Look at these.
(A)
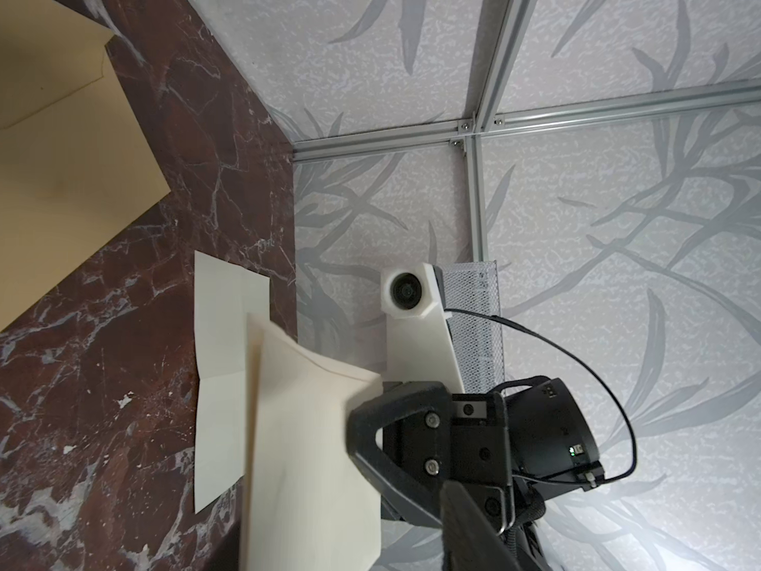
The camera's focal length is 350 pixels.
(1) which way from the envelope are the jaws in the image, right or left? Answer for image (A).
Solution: Right.
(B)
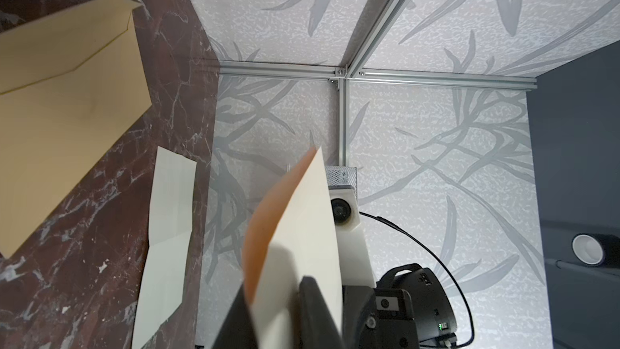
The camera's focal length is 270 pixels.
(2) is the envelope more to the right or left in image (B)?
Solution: Left.
